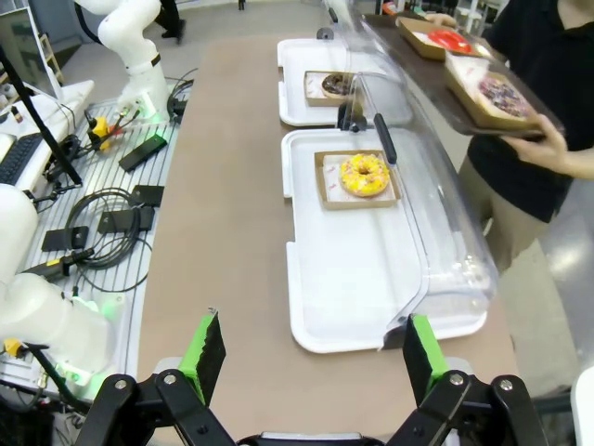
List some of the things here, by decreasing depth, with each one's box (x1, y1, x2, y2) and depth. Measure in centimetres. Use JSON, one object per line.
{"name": "white plastic tray", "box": [278, 39, 385, 126], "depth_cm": 92.1}
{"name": "black keyboard", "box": [0, 133, 43, 185], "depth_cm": 82.3}
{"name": "chocolate donut", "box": [322, 73, 353, 97], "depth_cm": 79.6}
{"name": "brown cardboard box", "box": [303, 71, 353, 107], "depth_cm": 75.8}
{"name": "brown cardboard box", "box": [315, 150, 401, 210], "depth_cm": 64.7}
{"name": "yellow frosted donut", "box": [341, 154, 390, 197], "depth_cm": 60.8}
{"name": "white plastic tray", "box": [281, 129, 485, 353], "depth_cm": 52.9}
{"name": "clear plastic lid", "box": [327, 2, 497, 332], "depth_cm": 34.1}

